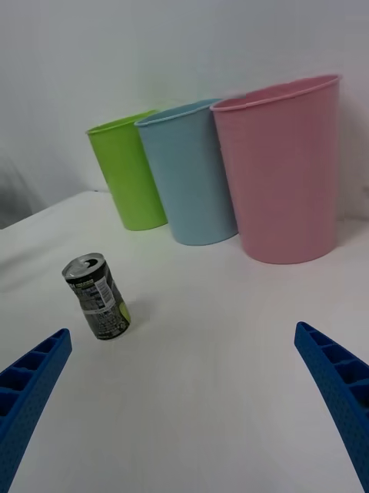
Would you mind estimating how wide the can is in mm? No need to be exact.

48 millimetres

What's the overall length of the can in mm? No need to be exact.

113 millimetres

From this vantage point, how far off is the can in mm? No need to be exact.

356 millimetres

